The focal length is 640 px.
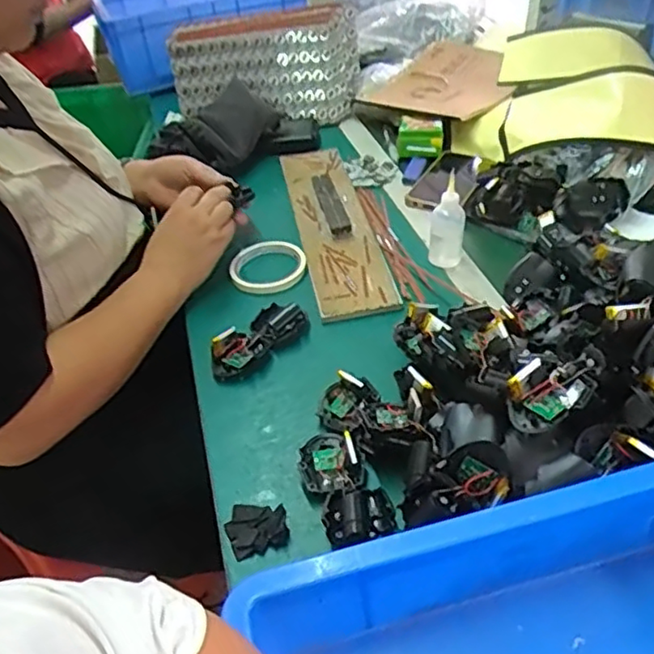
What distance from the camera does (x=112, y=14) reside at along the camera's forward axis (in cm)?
111.6

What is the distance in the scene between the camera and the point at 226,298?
2.337 feet

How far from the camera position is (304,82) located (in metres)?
1.061

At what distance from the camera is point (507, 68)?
956mm

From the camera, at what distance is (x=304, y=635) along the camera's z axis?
41.0 cm

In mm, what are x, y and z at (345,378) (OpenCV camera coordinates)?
(16, 46, 569)

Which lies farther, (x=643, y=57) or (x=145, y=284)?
(x=643, y=57)

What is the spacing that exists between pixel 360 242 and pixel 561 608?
47.6cm

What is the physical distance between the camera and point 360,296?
704mm

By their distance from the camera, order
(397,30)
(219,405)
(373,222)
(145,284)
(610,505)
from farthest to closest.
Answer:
1. (397,30)
2. (373,222)
3. (145,284)
4. (219,405)
5. (610,505)

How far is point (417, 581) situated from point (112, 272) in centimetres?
45.7

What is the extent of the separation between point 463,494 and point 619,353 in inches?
6.24

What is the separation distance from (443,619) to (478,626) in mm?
23

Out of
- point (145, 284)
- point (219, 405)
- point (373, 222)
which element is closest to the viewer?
point (219, 405)

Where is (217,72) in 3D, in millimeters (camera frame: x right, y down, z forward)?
(-180, -418, 1044)

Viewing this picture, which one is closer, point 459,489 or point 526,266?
point 459,489

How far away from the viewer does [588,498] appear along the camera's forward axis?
41.0 centimetres

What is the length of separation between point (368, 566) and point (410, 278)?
0.399 m

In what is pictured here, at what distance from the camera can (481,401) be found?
49.7 centimetres

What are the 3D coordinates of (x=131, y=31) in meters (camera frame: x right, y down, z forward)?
(-0.379, -0.574, 1.234)

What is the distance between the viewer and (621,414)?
452 millimetres

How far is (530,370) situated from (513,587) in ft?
0.496
